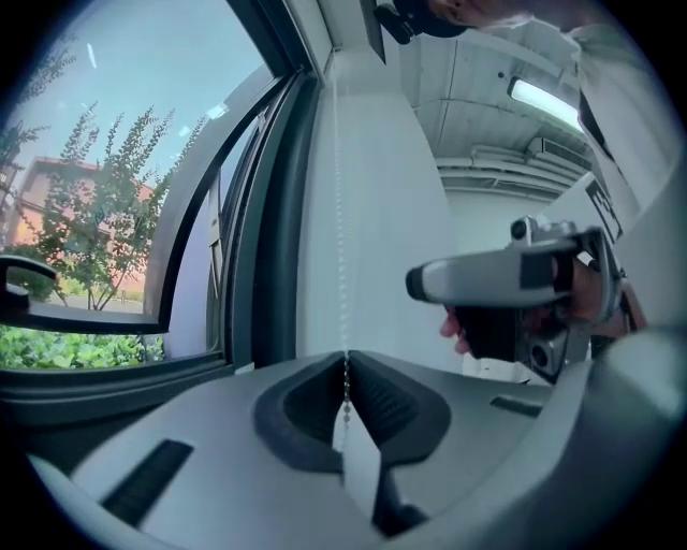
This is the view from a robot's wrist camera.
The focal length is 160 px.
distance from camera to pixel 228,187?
Around 27.2 cm

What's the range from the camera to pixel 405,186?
Around 22.2 cm

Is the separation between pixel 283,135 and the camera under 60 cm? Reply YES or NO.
YES

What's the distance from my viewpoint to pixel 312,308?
Around 22.4 cm

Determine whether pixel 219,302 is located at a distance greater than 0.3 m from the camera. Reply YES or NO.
NO

